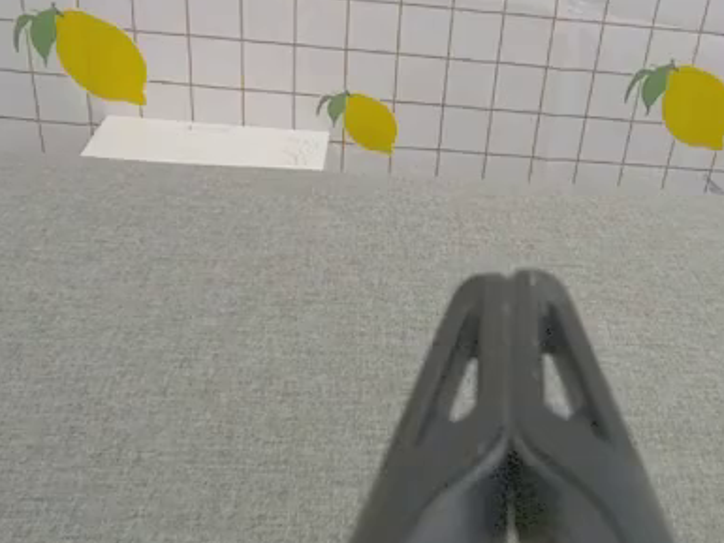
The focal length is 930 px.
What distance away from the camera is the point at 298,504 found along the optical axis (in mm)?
257

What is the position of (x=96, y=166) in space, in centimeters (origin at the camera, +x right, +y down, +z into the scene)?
(-11.9, -4.8, 43.4)

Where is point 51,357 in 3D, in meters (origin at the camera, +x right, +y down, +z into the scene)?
(-0.098, 0.027, 0.310)

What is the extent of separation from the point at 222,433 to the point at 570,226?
0.182m

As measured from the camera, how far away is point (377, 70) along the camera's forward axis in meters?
0.928

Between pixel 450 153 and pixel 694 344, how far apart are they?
67.6 cm

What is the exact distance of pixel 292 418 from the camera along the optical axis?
0.942 feet

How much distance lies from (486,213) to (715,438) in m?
0.154

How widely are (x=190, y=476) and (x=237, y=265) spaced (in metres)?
0.111

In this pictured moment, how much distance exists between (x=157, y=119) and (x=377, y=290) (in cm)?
67.7

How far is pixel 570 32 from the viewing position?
0.894 metres

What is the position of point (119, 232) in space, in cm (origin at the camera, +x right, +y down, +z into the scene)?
(-9.5, -1.6, 38.1)

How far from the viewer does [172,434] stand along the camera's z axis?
28.0 centimetres

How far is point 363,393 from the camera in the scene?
0.973ft

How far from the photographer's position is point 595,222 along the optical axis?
1.289ft

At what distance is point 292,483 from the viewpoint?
0.264m

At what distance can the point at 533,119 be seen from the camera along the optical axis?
949 millimetres
